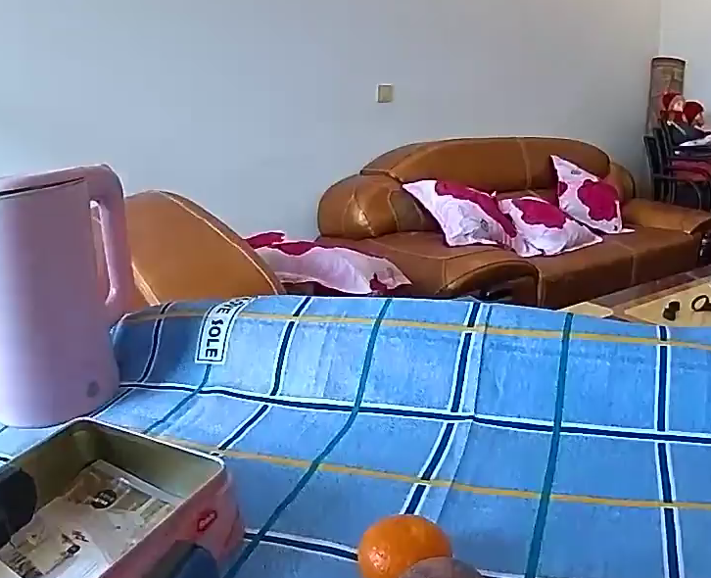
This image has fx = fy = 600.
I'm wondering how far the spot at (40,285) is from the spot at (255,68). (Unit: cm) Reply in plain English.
From the spot at (255,68) to the spot at (40,285) it is 223.5 cm.
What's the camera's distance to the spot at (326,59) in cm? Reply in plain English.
The depth of the spot at (326,59) is 265.7 cm.
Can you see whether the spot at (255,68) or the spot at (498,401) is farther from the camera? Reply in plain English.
Between the spot at (255,68) and the spot at (498,401), the more distant from the lens is the spot at (255,68).
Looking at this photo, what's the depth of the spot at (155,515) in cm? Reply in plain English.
The spot at (155,515) lies at roughly 35.0 cm from the camera.
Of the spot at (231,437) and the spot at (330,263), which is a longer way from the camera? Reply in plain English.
Of the spot at (231,437) and the spot at (330,263), the one farther from the camera is the spot at (330,263).
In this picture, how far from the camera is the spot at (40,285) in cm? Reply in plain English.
The spot at (40,285) has a depth from the camera of 46.9 cm.
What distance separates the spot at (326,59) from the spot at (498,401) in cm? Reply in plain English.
Taking depth into account, the spot at (326,59) and the spot at (498,401) are 251.4 cm apart.
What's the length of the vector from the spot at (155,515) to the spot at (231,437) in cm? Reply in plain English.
The spot at (155,515) and the spot at (231,437) are 10.6 cm apart.
